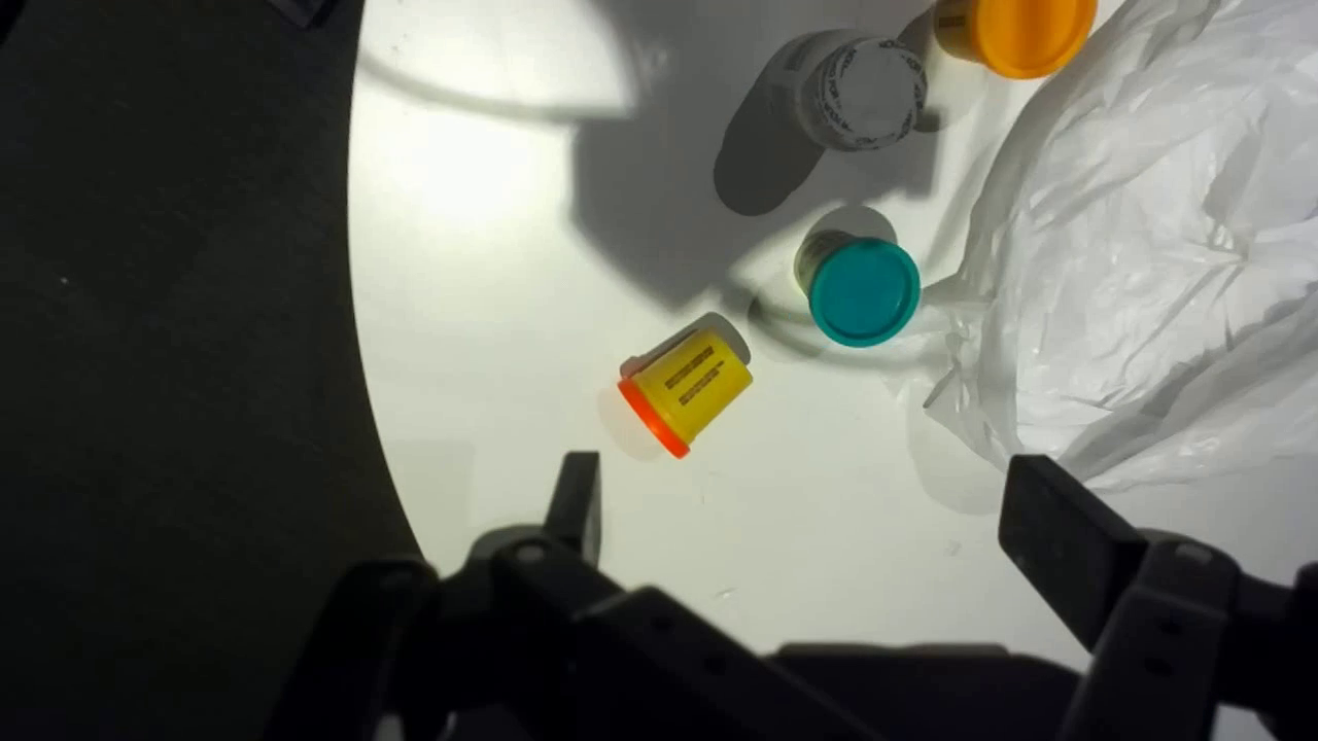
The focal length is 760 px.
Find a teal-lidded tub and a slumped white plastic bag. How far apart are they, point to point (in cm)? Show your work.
Teal-lidded tub: at (861, 288), depth ≈ 34.7 cm
Slumped white plastic bag: at (1164, 257), depth ≈ 39.7 cm
Offset across the image ≈ 17.4 cm
Depth offset = 39.7 − 34.7 = 5.0 cm
Total distance = √(offset across the image² + depth offset²) = √(17.4² + 5.0²) = 18.1 cm
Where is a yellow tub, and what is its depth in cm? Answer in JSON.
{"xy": [692, 385], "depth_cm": 36.2}
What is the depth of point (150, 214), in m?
1.05
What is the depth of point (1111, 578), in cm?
12.4
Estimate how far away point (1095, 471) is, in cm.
43.5
